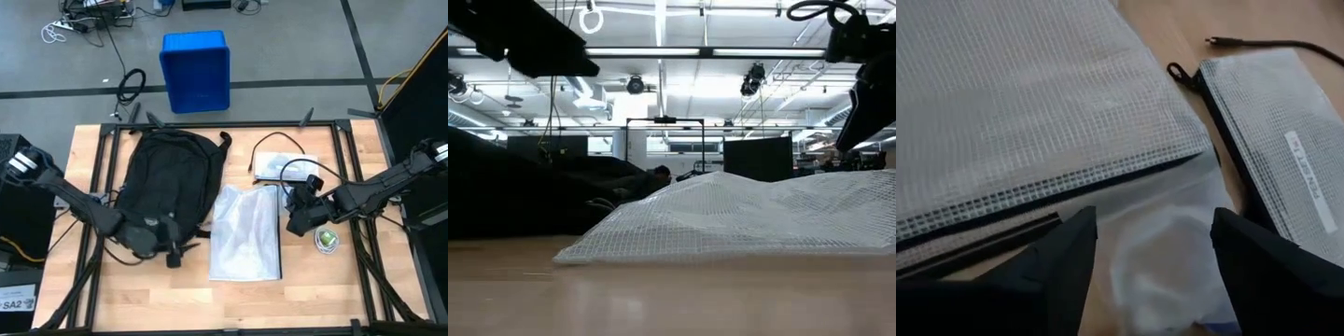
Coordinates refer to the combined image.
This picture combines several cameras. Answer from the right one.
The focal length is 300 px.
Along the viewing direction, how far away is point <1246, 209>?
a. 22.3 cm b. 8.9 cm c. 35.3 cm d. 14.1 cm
a.
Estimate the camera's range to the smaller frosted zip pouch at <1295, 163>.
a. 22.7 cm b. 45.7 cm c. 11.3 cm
a.
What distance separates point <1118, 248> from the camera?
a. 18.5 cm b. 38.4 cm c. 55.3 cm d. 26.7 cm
a.
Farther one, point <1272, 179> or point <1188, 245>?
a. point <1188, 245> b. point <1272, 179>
b.
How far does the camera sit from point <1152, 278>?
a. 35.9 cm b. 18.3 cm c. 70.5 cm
b.
